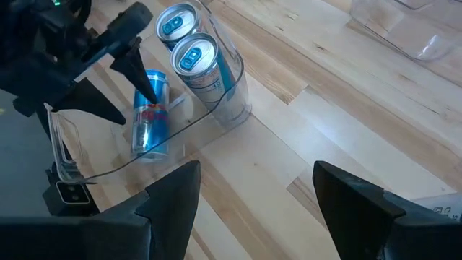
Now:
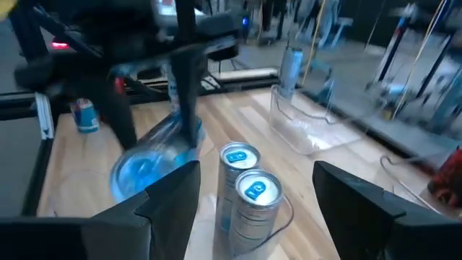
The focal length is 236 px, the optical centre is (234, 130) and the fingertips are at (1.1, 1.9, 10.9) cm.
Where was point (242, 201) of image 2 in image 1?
[180, 76]
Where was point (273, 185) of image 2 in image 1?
[210, 45]
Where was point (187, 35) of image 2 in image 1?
out of view
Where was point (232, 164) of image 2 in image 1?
[169, 36]
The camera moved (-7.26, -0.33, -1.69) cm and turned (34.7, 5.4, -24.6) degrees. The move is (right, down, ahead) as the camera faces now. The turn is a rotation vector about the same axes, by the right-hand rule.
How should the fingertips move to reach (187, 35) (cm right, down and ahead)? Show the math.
Same point in image 1: out of view, so can't triangulate
Depth by eye ≈ 18.5 cm
Right of the camera = (x - centre x) * depth / focal length = (187 - 234) * 18.5 / 236 = -3.7 cm
Down from the camera = (y - centre y) * depth / focal length = (35 - 130) * 18.5 / 236 = -7.4 cm
Offset = (right, down, depth) - fingertips = (-3.7, -7.4, 18.5) - (1.1, 1.9, 10.9) = (-4.8, -9.3, 7.6) cm
Would the fingertips close on that exact spot? no
